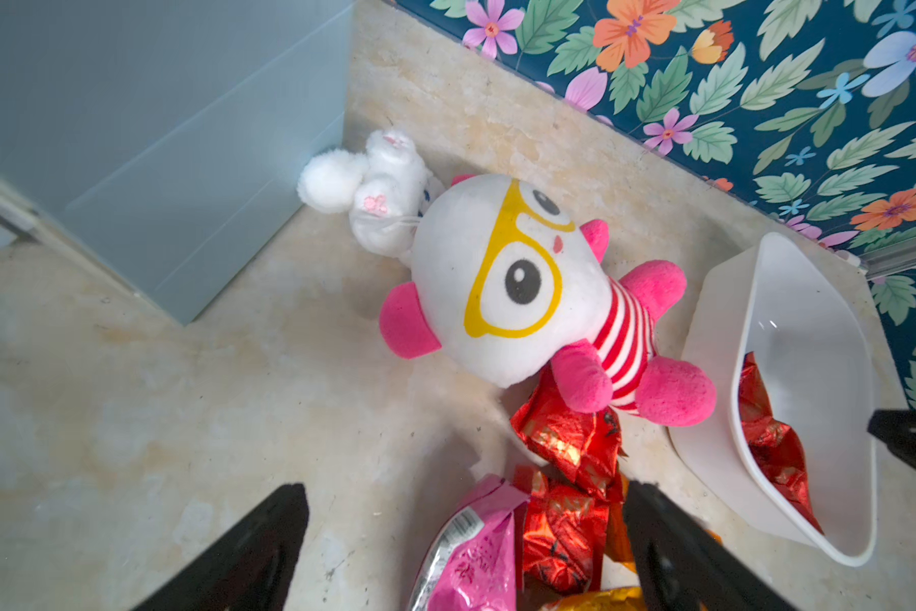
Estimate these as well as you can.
To line the gripper up with the plush doll @ (x=510, y=298) in its own frame, it must move 1.5 centimeters up.
To line the gripper up with the pink tea bag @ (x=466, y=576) in its own frame, it must move 9.8 centimeters down.
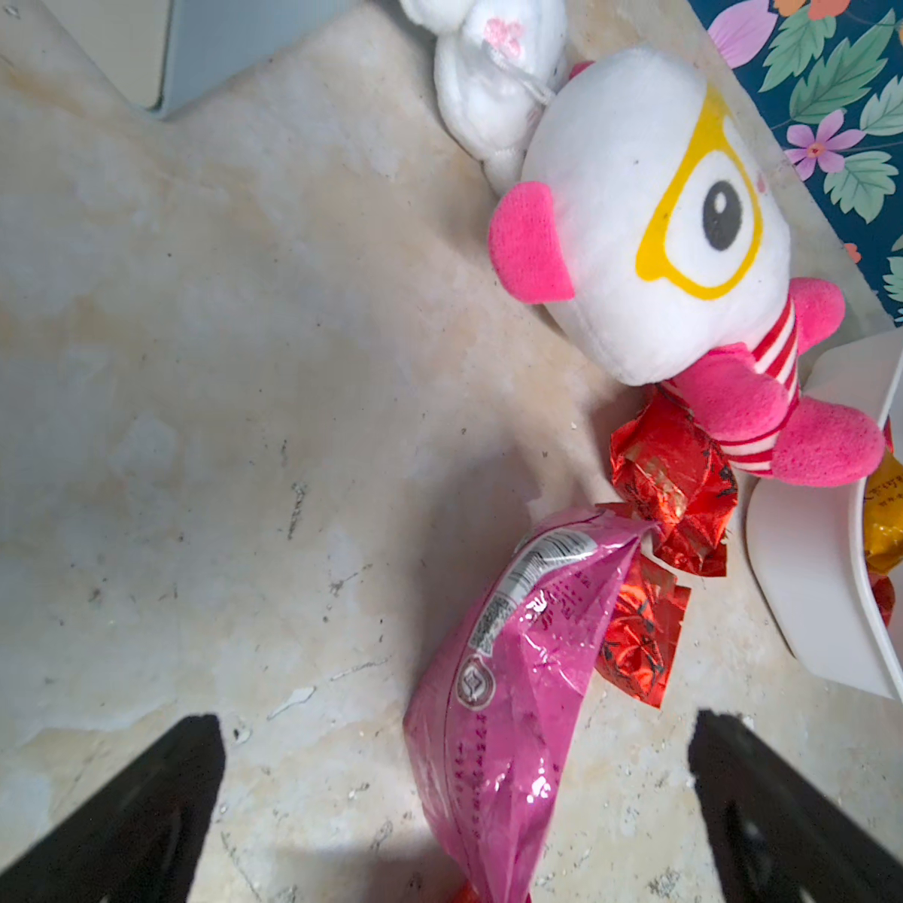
To line the gripper up with the plush doll @ (x=638, y=233) in its own frame, it must move 7.4 centimeters up.
